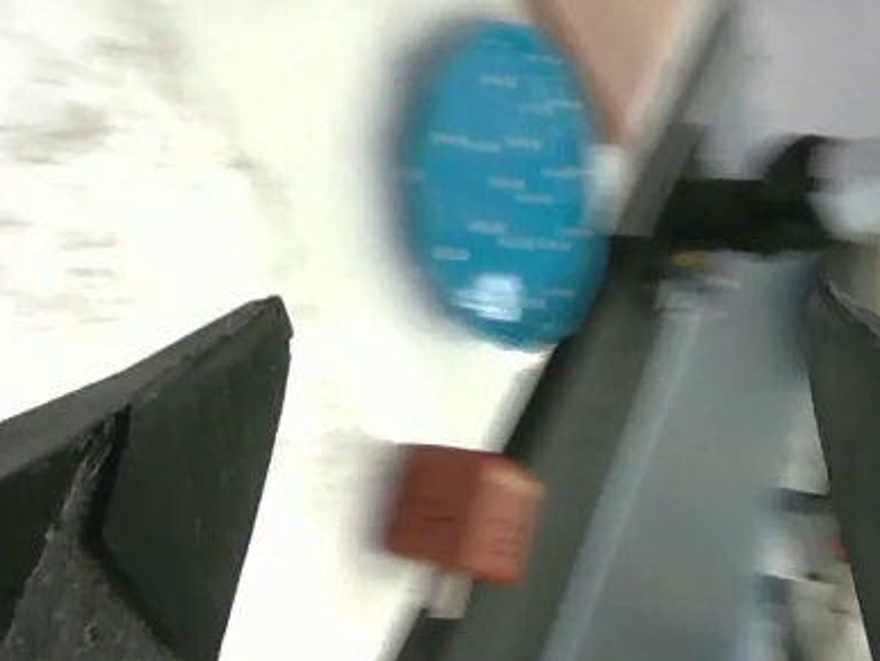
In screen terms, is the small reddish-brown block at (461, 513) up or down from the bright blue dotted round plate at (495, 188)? down
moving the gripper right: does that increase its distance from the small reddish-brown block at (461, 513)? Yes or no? yes
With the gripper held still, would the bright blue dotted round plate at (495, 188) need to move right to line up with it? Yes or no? yes
